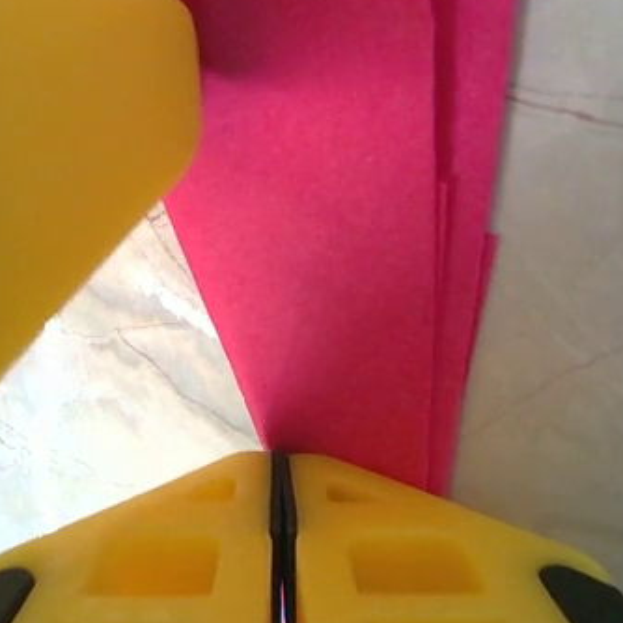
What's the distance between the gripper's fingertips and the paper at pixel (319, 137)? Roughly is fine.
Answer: About 5 cm
